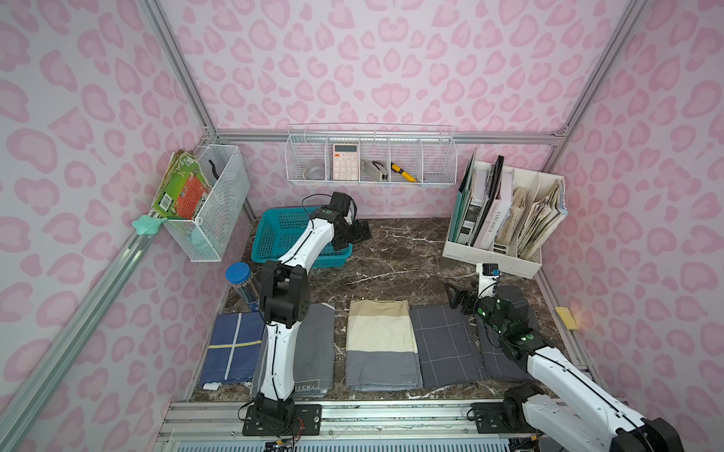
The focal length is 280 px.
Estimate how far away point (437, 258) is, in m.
1.093
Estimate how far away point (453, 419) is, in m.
0.758
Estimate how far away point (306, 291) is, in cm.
60.3
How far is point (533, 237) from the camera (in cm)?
99.1
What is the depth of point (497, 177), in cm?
94.0
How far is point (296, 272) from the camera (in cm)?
57.8
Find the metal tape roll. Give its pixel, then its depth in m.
(317, 174), 0.987 m
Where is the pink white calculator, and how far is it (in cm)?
(345, 168), 96.8 cm
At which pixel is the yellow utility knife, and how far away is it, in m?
(408, 177), 0.990 m
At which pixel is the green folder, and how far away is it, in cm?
(462, 199), 89.4 cm
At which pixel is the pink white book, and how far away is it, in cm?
(488, 233), 101.0 cm
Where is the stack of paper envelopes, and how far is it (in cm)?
(539, 220), 93.7 cm
